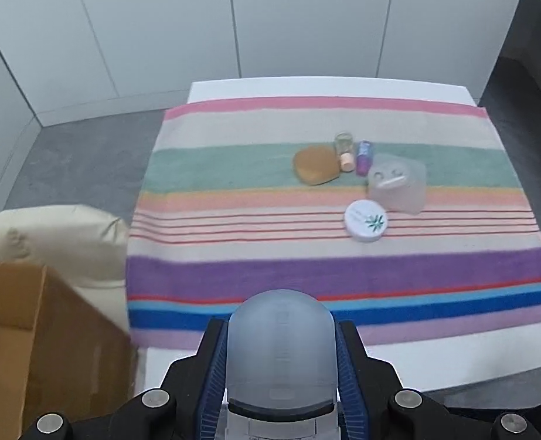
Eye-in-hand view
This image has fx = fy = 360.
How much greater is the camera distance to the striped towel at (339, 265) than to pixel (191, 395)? 35.2cm
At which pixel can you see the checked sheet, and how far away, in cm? no checked sheet in view
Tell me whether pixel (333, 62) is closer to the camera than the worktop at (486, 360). no
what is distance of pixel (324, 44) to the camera 105.7cm
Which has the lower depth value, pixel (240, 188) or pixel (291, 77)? pixel (240, 188)
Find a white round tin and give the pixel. (365, 221)
